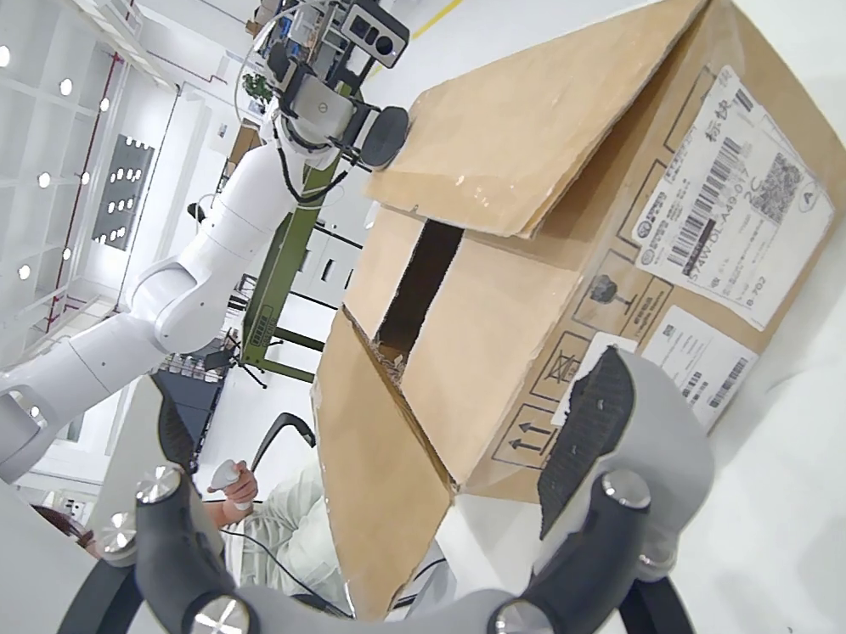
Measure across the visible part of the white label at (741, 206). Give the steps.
Real size ≈ 7.8 cm
Opposite edges: (695, 291), (782, 134)
Apparent size = √((782 − 695)² + (291 − 134)²) = 179 px
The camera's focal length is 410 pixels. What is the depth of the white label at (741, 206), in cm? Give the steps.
Distance = focal length × real size ÷ apparent size = 410 × 7.8 ÷ 179 = 17.9 cm
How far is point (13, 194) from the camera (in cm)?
493.3
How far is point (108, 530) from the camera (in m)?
0.075
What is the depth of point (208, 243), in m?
0.542
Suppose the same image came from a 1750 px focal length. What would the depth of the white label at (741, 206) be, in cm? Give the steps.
Distance = focal length × real size ÷ apparent size = 1750 × 7.8 ÷ 179 = 76.3 cm
